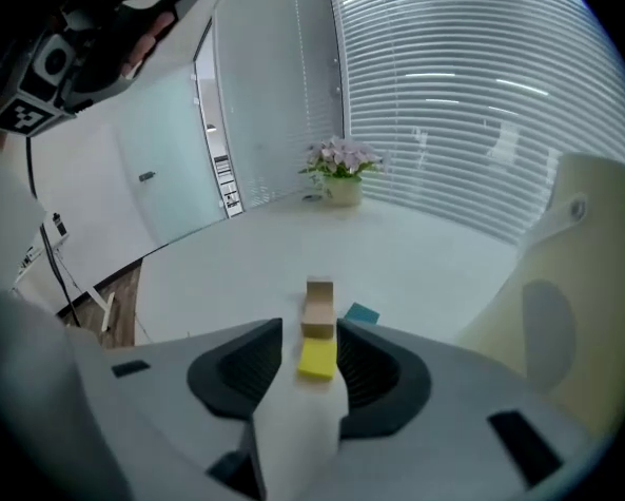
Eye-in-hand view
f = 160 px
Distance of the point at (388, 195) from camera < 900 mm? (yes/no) Yes
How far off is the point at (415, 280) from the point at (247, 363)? Just about 216 mm.
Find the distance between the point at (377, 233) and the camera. I'd say 301 mm.
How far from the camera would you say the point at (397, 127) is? It's roughly 316 mm from the lens.
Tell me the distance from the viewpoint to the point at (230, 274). That's 245 mm.
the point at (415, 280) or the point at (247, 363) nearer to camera The point at (247, 363) is closer to the camera.
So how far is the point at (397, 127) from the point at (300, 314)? I get 480 mm.
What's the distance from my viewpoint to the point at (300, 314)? The camera is 177 mm from the point at (300, 314).
